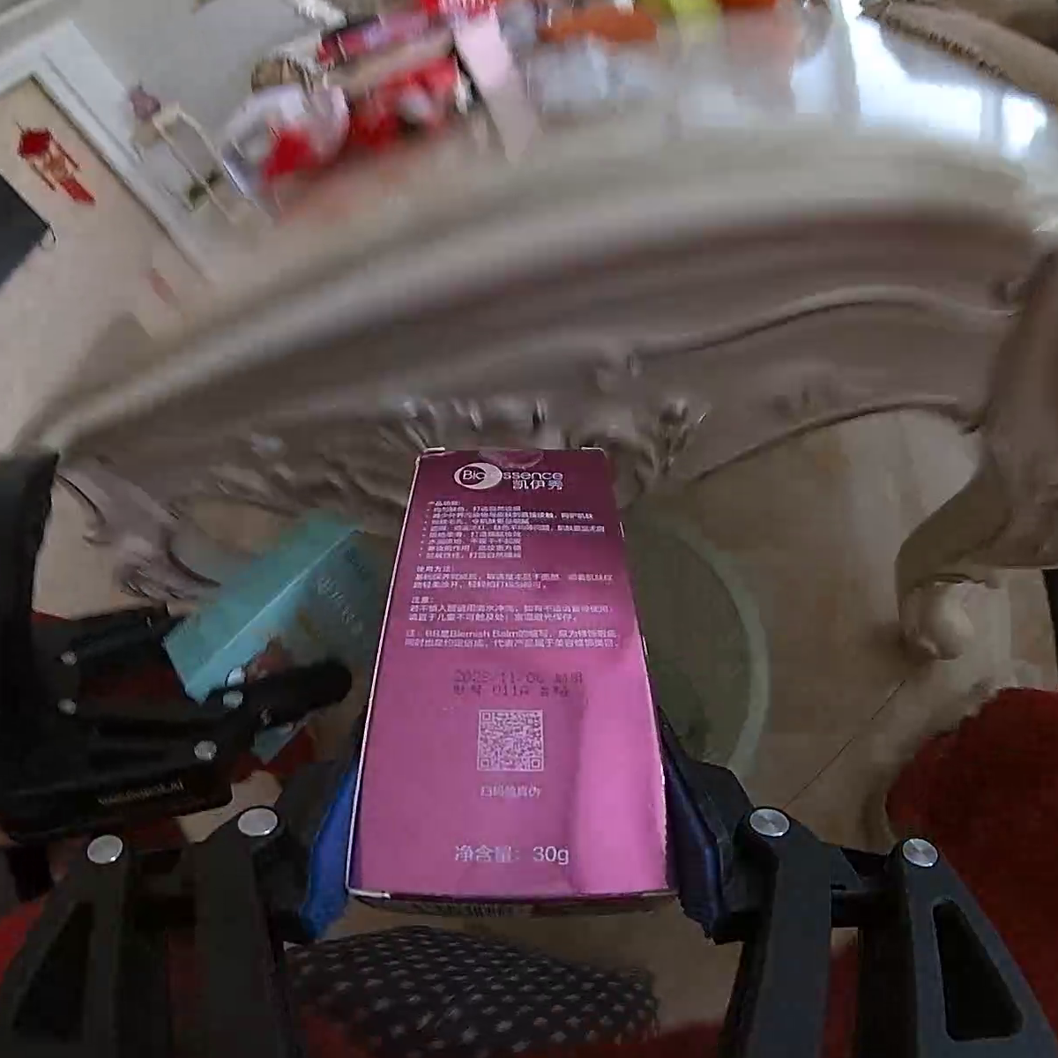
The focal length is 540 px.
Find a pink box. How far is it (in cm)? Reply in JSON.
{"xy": [512, 757], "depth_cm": 9.4}
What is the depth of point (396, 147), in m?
0.177
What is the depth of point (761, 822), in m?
0.071
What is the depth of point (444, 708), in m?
0.100
